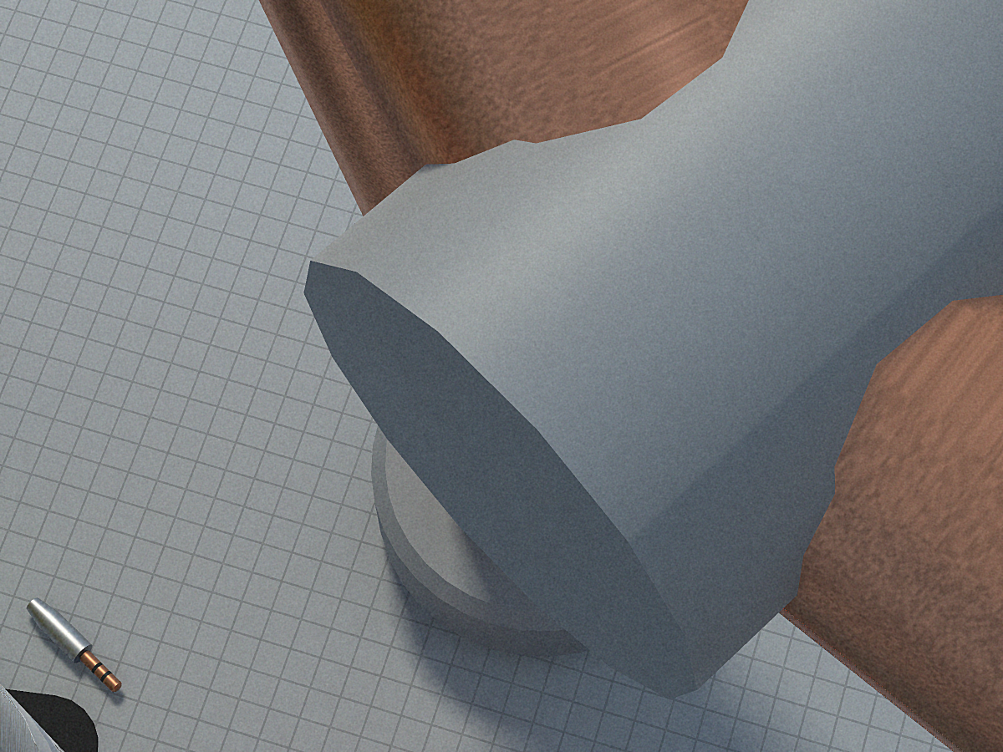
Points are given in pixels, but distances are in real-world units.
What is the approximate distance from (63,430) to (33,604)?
5.3cm

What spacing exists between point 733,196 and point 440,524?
34.3 centimetres

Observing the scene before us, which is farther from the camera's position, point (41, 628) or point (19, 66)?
point (19, 66)

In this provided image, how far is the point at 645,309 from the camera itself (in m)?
0.238

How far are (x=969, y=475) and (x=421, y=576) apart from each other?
0.340 metres

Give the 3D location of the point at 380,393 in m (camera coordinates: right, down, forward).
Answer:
(-0.016, 0.002, 0.282)

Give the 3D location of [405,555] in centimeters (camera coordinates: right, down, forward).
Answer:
(-2.5, 4.7, 57.7)

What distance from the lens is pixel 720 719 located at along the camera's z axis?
594 mm

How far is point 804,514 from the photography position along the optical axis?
0.814ft

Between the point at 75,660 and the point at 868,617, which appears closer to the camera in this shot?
the point at 868,617

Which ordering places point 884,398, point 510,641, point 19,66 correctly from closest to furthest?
point 884,398 → point 510,641 → point 19,66

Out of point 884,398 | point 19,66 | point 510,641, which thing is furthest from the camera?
point 19,66

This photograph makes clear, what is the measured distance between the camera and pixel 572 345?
0.237 metres

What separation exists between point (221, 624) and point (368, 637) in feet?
0.133

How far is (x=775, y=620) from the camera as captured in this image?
60.4 centimetres

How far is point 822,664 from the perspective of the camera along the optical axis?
0.599 metres

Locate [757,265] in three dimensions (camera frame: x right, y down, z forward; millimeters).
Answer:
(28, -12, 241)

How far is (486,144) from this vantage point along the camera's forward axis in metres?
0.256

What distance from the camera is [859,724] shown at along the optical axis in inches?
23.34

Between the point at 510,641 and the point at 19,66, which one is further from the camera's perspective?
the point at 19,66

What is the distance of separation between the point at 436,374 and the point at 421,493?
1.088ft

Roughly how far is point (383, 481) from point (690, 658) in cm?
33.8

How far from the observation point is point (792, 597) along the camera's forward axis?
0.260 metres
